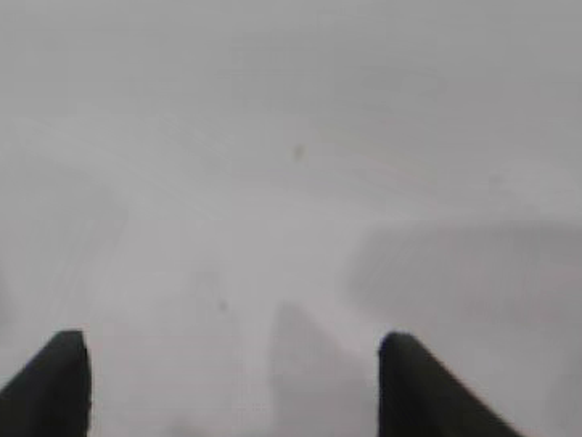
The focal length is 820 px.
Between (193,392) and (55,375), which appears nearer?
(55,375)

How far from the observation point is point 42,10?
33.5 cm

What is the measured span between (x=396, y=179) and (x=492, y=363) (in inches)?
2.61

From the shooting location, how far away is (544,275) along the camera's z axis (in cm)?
26.3

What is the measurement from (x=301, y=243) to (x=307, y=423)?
5.9 cm

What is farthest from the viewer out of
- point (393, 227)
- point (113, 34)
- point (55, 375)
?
point (113, 34)

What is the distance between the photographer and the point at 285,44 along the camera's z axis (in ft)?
0.990

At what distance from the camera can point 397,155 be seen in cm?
28.3

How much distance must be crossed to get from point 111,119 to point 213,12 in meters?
0.057

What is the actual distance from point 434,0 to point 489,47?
1.03 inches

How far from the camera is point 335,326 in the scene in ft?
0.911

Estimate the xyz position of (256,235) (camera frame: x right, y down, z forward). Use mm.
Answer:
(-12, 6, 291)

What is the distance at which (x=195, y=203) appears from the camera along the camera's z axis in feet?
0.983

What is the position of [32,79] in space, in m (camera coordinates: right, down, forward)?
(-0.105, -0.057, 0.329)

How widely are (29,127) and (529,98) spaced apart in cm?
19.0

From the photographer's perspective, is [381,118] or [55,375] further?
[381,118]

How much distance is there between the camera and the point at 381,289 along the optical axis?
0.276 metres

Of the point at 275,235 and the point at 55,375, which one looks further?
the point at 275,235

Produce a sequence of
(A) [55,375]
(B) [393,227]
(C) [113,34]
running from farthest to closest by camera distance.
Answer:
(C) [113,34] → (B) [393,227] → (A) [55,375]

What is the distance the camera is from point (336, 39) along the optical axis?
0.973 ft

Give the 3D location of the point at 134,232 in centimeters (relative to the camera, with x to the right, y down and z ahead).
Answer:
(-5.8, 0.5, 30.4)

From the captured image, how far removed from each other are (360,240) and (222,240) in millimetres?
50

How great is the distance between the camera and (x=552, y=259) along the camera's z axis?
0.264m
